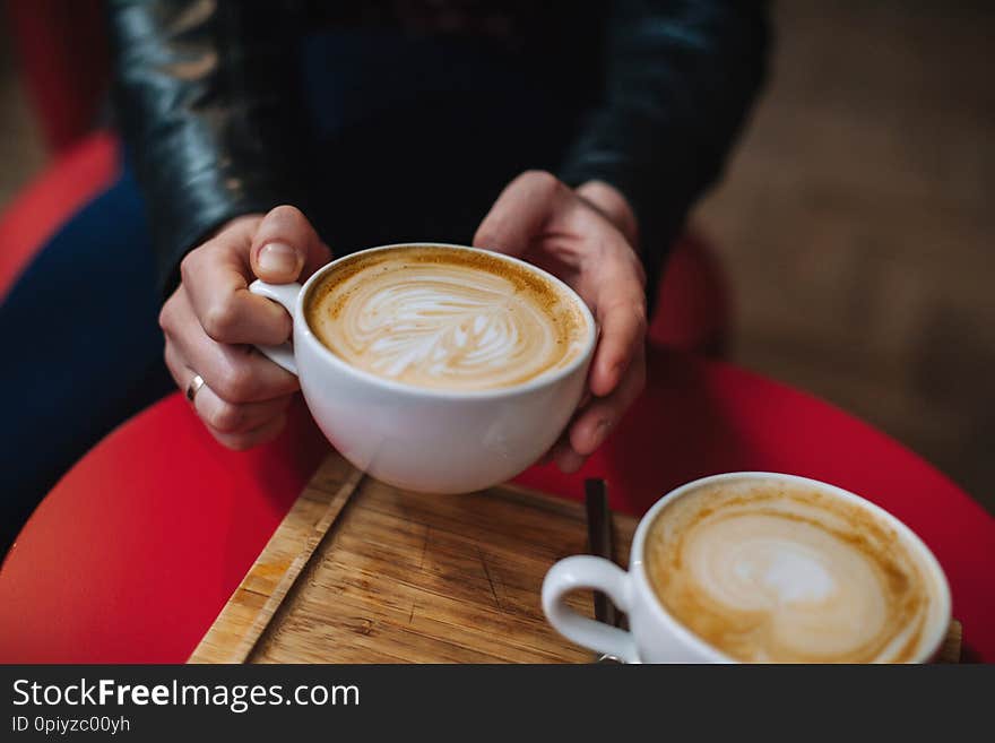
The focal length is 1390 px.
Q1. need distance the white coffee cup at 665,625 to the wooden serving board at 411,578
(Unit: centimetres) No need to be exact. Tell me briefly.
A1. About 12 centimetres.

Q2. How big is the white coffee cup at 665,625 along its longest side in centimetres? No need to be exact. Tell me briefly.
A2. I'd guess 13 centimetres.

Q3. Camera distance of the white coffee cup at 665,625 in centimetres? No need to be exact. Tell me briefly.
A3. Estimated at 44 centimetres.

